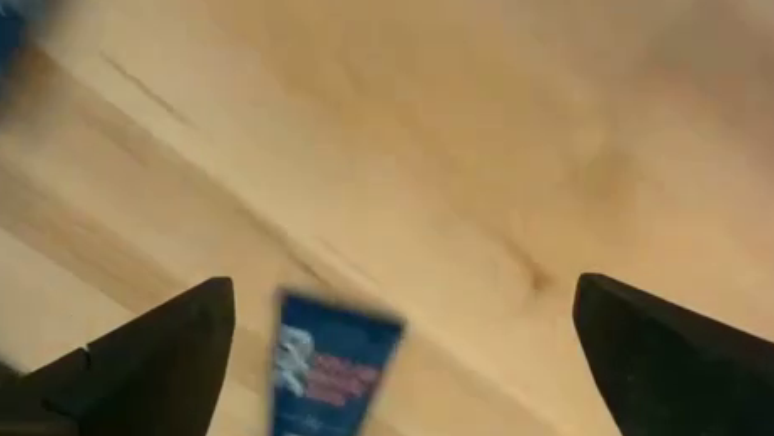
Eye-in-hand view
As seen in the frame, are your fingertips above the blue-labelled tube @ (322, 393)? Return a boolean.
true
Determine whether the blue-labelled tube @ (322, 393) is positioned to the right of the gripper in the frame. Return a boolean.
false
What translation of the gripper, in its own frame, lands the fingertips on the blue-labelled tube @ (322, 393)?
left by 2.7 cm, down by 8.0 cm, forward by 7.4 cm
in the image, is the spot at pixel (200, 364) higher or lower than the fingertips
lower
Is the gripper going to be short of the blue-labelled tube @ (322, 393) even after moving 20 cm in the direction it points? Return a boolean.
false
